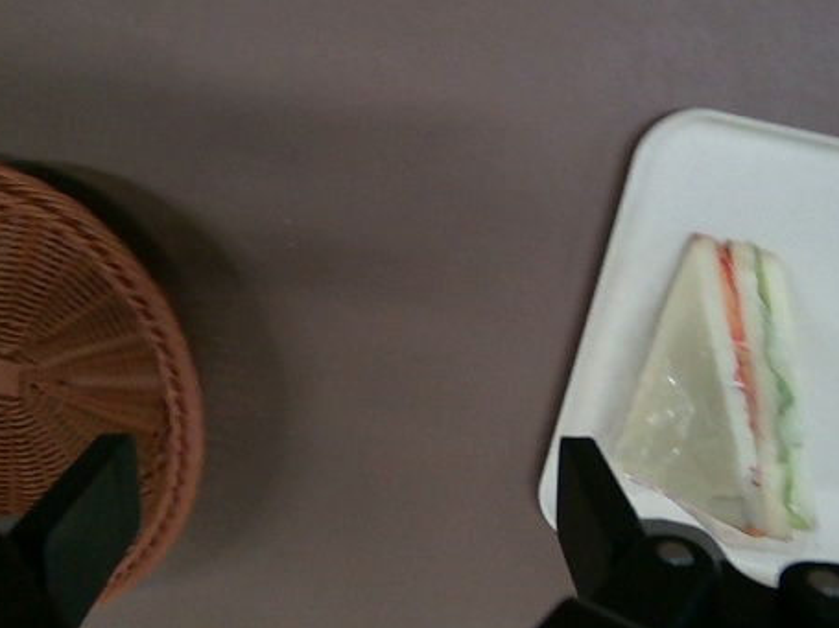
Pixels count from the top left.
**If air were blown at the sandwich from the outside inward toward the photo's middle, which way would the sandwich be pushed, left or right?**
left

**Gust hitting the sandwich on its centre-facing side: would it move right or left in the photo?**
right

